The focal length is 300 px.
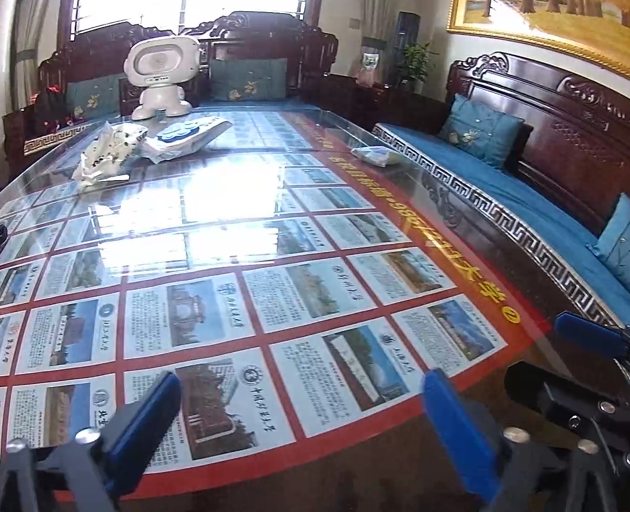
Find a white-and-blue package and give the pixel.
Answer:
(184, 139)

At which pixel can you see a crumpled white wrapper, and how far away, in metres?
(111, 151), 0.387 metres

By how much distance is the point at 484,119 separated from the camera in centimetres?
130.2

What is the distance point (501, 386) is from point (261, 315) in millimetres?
203

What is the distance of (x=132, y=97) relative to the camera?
1.220 metres

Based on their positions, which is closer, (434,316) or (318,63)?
(434,316)

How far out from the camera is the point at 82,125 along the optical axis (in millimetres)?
1230

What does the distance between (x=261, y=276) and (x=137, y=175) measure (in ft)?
1.076

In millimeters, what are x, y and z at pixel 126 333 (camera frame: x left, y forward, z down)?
(139, 184, 54)

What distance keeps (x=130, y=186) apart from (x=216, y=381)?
0.356 metres

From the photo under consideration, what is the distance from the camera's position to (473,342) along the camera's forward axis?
9.00 inches

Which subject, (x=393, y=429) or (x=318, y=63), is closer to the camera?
(x=393, y=429)

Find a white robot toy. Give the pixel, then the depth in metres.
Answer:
(160, 78), 0.761 metres

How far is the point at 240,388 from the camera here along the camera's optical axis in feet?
0.558

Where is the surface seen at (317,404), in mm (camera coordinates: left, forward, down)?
(-2, 169, 91)

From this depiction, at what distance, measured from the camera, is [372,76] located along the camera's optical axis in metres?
1.696

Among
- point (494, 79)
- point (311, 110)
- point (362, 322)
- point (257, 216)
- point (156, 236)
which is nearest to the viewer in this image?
point (362, 322)

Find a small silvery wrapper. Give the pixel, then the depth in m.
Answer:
[375,154], 0.574 m

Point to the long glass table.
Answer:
(350, 500)

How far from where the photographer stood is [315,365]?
0.632ft

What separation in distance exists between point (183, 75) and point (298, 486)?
1.064m

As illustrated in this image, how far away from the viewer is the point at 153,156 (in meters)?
0.433
